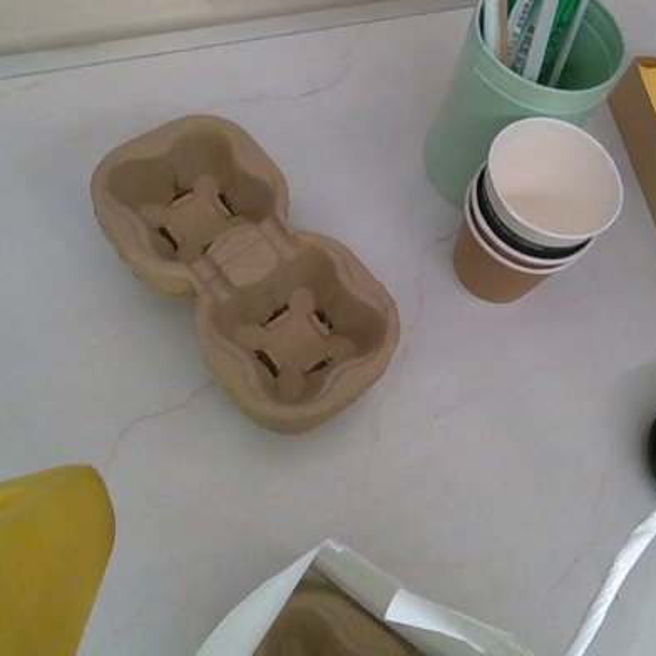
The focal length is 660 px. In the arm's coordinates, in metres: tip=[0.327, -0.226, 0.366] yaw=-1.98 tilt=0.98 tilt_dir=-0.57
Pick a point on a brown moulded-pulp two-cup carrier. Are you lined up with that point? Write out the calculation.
Brown moulded-pulp two-cup carrier: pixel (298, 328)
Going straight down, the gripper lands at: (306, 590)
Offset right in the image ≈ -0.018 m
Offset up in the image ≈ 0.151 m
Image right, in the arm's axes = (cos(yaw), sin(yaw)) = (cos(-1.98), sin(-1.98)) = (-0.398, -0.917)
Image up, in the arm's axes = (-sin(yaw), cos(yaw)) = (0.917, -0.398)
Move = offset right × image right + offset up × image up = -0.018 × (-0.398, -0.917) + 0.151 × (0.917, -0.398) = (0.146, -0.044) m
New position = tip + move = (0.327, -0.226) + (0.146, -0.044) = (0.473, -0.270) m
Length of the move = √(0.146² + (-0.044)²) = 0.152 m
Lined up (within 0.02 m)? 0.152 ≥ 0.02, so no
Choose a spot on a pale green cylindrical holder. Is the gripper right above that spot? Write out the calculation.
Pale green cylindrical holder: pixel (487, 96)
Going straight down, the gripper lands at: (306, 590)
Offset right in the image ≈ 0.085 m
Offset up in the image ≈ 0.284 m
Image right, in the arm's axes = (cos(yaw), sin(yaw)) = (cos(-1.98), sin(-1.98)) = (-0.398, -0.917)
Image up, in the arm's axes = (-sin(yaw), cos(yaw)) = (0.917, -0.398)
Move = offset right × image right + offset up × image up = 0.085 × (-0.398, -0.917) + 0.284 × (0.917, -0.398) = (0.227, -0.191) m
New position = tip + move = (0.327, -0.226) + (0.227, -0.191) = (0.554, -0.417) m
Length of the move = √(0.227² + (-0.191)²) = 0.297 m
Lined up (within 0.02 m)? 0.297 ≥ 0.02, so no
